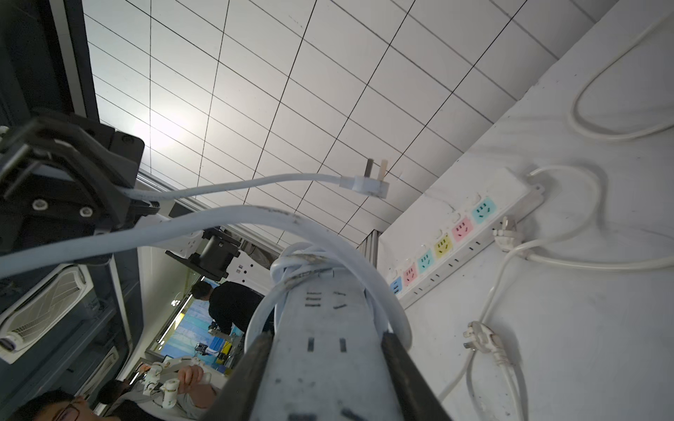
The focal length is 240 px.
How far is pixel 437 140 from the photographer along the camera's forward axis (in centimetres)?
58.1

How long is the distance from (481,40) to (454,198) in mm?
285

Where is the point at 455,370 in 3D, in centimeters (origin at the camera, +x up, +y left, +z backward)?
(-20.3, -17.3, -31.8)

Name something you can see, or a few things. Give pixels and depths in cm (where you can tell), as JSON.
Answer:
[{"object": "cord", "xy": [255, 215]}, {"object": "plug", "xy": [365, 184]}, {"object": "pale grey-blue power strip", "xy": [321, 365], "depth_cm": 7.9}]

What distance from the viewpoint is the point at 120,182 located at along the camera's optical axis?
0.527 feet

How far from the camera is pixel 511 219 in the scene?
0.328m

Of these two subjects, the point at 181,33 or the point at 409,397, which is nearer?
the point at 409,397

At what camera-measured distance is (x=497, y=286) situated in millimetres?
318

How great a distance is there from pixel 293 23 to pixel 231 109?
10.22 inches

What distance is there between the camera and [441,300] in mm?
397

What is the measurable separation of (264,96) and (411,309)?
57.2cm

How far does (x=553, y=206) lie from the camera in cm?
30.2

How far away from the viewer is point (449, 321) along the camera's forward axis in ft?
1.191

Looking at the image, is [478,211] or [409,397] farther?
[478,211]

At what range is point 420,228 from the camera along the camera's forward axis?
555 mm

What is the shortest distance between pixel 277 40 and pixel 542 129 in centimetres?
53.0

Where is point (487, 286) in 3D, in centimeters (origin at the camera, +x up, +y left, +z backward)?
(-10.2, -22.7, -33.4)

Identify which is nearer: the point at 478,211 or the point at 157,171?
the point at 478,211
